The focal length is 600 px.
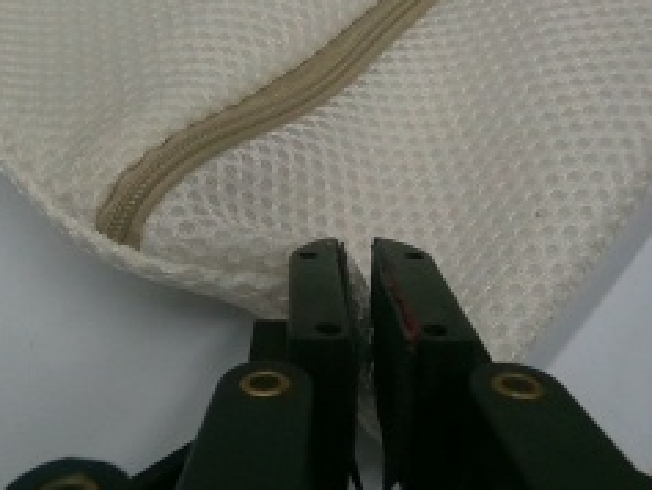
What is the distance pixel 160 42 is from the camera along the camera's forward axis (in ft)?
0.49

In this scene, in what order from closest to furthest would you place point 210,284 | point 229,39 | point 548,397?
point 548,397 → point 210,284 → point 229,39

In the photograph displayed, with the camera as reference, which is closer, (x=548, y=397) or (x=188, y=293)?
(x=548, y=397)

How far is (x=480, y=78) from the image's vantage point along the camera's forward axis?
6.04 inches

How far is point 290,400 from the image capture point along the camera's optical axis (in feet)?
0.22

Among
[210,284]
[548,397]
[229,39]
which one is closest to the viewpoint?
[548,397]

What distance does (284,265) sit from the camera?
111mm

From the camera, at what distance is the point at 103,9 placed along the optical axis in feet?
0.51

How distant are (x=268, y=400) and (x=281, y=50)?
10.6 centimetres

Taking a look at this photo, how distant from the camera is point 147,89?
0.13 m

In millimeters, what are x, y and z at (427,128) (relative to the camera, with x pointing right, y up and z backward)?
(24, 28, -145)

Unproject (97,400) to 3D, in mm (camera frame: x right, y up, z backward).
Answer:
(-47, -32, -118)

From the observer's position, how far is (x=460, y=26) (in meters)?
0.17

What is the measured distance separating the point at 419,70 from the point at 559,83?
3.5 centimetres

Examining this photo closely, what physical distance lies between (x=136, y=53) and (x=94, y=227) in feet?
0.18

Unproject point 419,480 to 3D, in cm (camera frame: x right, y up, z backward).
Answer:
(1.2, -3.1, -7.9)

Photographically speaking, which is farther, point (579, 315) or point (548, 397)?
point (579, 315)

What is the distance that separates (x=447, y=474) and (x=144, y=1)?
141mm

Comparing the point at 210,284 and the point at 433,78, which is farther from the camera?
the point at 433,78

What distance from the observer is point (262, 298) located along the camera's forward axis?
0.11 metres

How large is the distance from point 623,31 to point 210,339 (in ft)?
0.41

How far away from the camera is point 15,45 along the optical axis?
142mm

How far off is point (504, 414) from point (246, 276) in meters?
0.06
